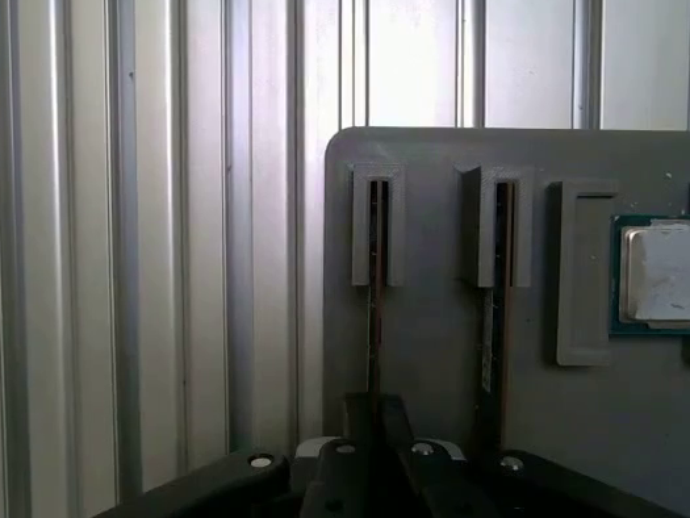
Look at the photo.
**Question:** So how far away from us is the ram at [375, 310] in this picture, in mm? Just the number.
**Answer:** 163

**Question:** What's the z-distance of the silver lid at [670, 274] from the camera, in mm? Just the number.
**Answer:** 157

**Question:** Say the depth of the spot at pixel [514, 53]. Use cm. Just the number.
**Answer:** 17.2

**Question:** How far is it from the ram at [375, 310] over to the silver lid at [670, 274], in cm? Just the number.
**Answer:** 9.0

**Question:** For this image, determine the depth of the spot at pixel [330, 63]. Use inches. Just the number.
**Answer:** 6.8

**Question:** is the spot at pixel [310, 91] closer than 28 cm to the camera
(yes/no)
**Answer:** yes

